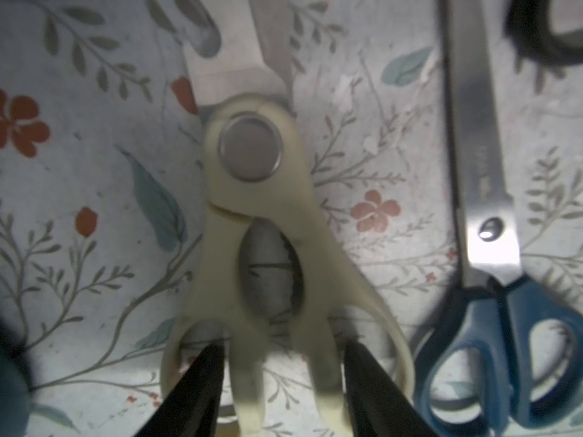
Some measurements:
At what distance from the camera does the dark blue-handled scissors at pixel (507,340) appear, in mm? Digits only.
89
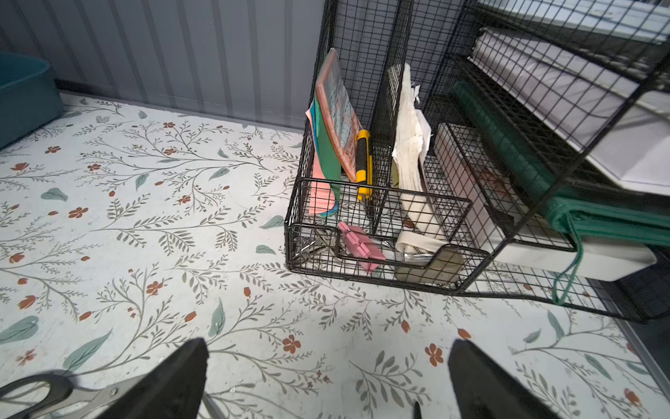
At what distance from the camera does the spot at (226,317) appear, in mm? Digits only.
235
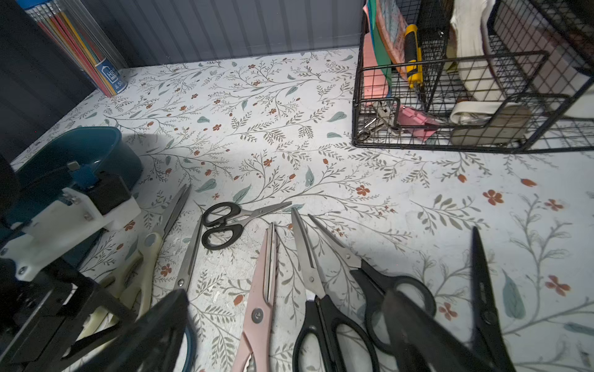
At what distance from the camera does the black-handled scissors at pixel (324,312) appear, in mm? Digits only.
189
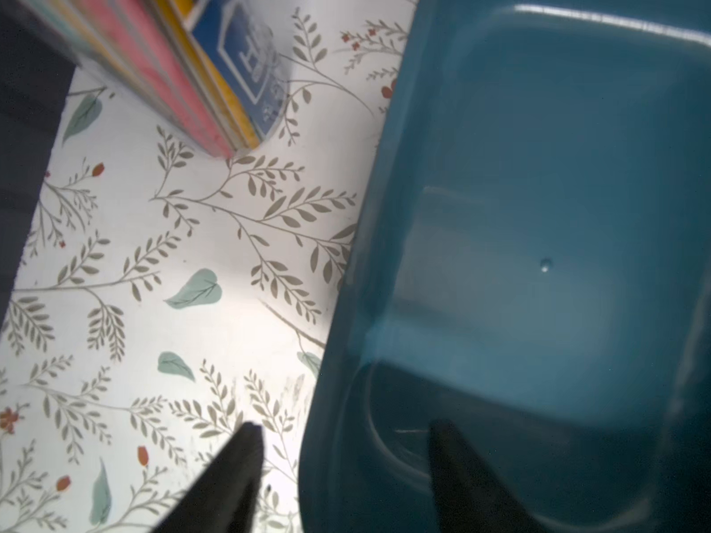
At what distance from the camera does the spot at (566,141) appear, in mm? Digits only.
145
